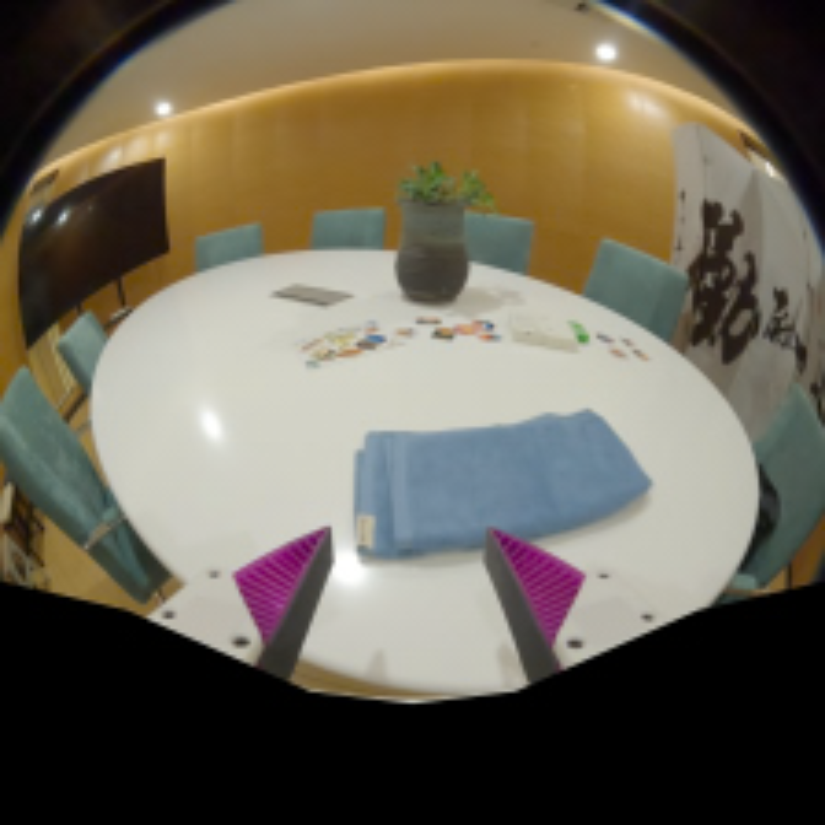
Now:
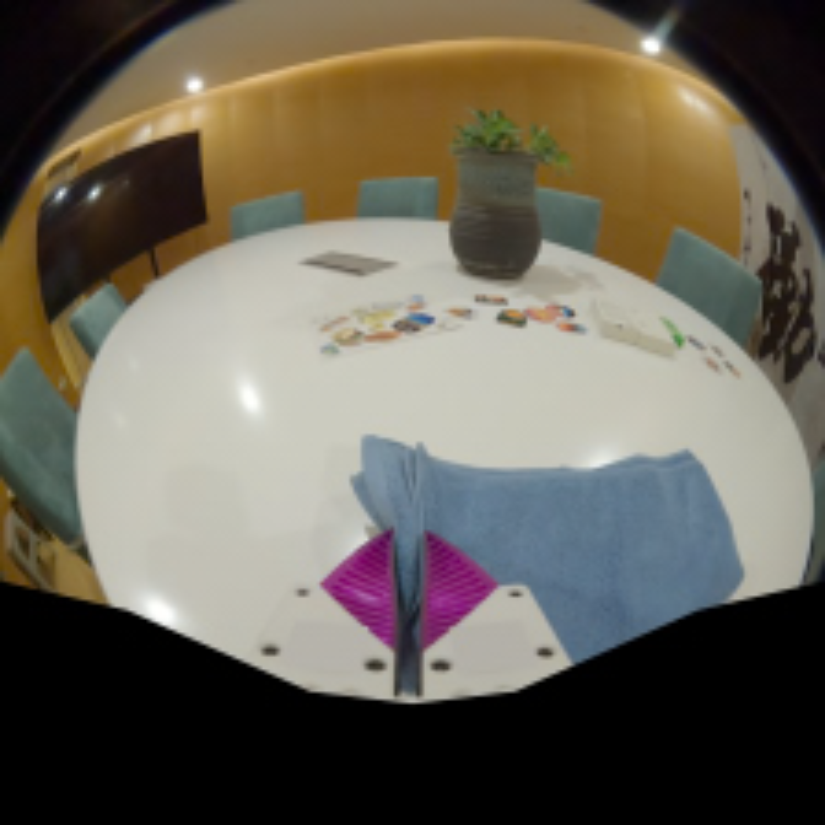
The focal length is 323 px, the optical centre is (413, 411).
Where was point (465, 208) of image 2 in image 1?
[408, 248]
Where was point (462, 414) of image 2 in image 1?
[409, 398]
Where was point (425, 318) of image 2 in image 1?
[379, 338]
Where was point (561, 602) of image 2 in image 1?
[477, 488]
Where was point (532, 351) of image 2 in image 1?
[457, 356]
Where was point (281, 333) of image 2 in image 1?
[271, 353]
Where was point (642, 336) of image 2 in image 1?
[547, 338]
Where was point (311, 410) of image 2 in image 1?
[307, 403]
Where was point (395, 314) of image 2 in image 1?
[357, 336]
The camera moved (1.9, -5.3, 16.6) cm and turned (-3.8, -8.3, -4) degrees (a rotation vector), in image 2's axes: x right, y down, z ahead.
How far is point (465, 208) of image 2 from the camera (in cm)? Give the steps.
In image 1: (408, 248)
Lens distortion: too large to triangulate
Depth by eye ≈ 54.3 cm
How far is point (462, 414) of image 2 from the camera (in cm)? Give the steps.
In image 1: (409, 398)
Lens distortion: small
Without the rotation = (409, 398) rotated by (3.8, 8.3, 4) degrees = (458, 378)
Disparity in y = 378 - 414 = -36 px
Pixels from centre = 378 - 411 = -33 px
Depth = (focal length × move down - pixels from centre × move ahead) / disparity = (323 × (-5.3) - (-33) × 16.6) / (-36) = (-1711.9 - (-547.8)) / (-36) = -1164.1 / (-36) = 32.3 cm
